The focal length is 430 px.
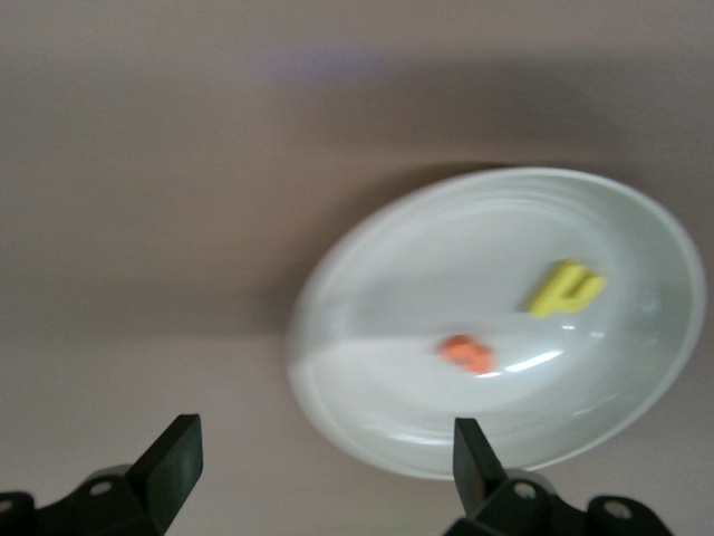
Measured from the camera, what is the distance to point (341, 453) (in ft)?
0.954

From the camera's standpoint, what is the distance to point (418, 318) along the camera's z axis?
0.751ft

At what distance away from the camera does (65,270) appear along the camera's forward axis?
0.705ft

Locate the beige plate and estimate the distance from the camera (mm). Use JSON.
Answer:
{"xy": [368, 290], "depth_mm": 219}

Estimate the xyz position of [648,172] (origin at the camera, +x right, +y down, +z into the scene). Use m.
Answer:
(0.131, -0.044, 0.194)

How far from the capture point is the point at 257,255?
21.2cm

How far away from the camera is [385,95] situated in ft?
0.576

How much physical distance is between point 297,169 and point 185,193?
53mm

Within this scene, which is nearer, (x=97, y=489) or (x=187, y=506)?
(x=97, y=489)

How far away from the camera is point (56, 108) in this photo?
17.6 centimetres

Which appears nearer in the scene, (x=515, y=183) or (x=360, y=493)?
(x=515, y=183)

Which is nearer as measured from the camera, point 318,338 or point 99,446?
point 318,338

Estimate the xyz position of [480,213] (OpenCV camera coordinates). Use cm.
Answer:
(5.5, -2.6, 19.9)

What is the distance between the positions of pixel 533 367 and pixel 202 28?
23.4 centimetres

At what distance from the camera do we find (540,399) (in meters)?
0.258

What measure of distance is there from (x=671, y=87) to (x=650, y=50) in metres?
0.019

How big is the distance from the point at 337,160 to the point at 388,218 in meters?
0.034

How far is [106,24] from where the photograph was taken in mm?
161
